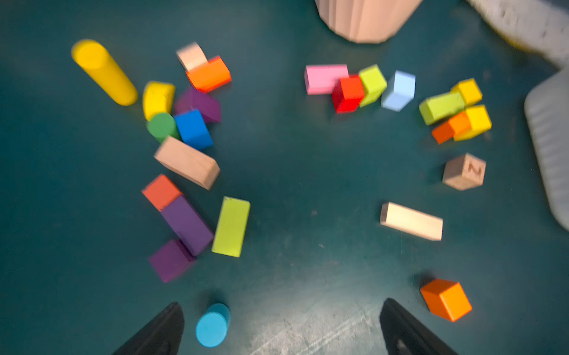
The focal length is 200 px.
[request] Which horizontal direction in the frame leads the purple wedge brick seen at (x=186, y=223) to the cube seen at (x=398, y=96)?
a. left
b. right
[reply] b
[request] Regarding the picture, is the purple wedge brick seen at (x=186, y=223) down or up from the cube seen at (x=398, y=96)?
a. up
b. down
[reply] b
